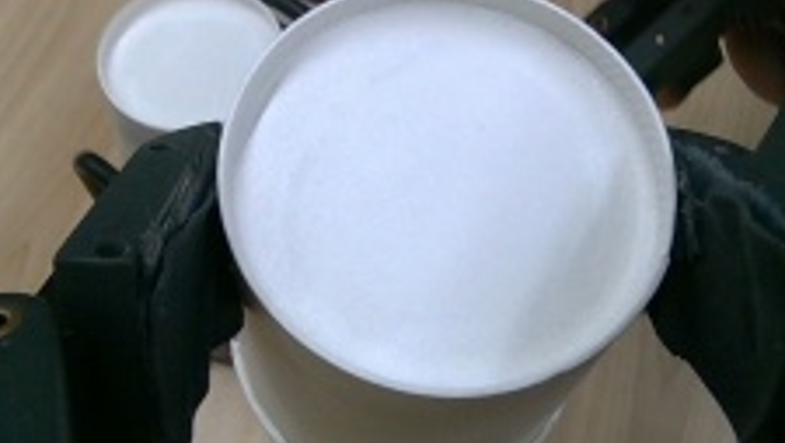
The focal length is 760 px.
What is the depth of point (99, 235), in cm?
7.6
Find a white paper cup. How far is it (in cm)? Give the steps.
Location: (448, 162)
Edge pixels: (241, 93), (592, 358)
Apparent size = sqrt((592 - 241)^2 + (358 - 93)^2) = 440 px
True size ≈ 5.1 cm
Distance = focal length * true size / apparent size = 760 * 5.1 / 440 = 8.8 cm
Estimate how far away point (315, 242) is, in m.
0.089
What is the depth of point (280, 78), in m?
0.096
